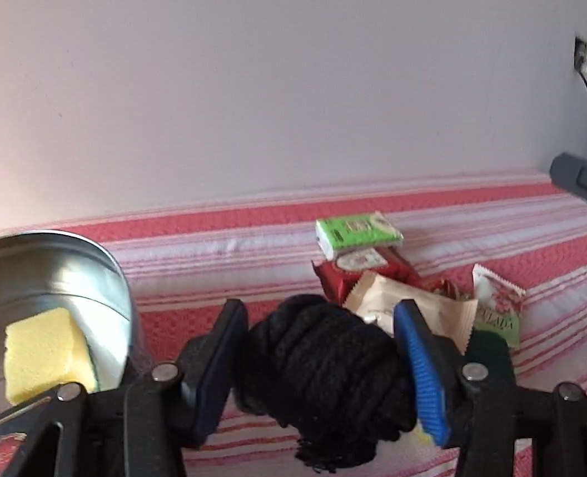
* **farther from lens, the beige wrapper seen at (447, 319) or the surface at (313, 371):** the beige wrapper seen at (447, 319)
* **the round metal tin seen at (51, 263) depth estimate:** 23.7 cm
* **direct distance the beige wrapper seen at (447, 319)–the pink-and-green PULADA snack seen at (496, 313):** 7.3 cm
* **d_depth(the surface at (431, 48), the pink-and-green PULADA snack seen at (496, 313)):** 18.8 cm
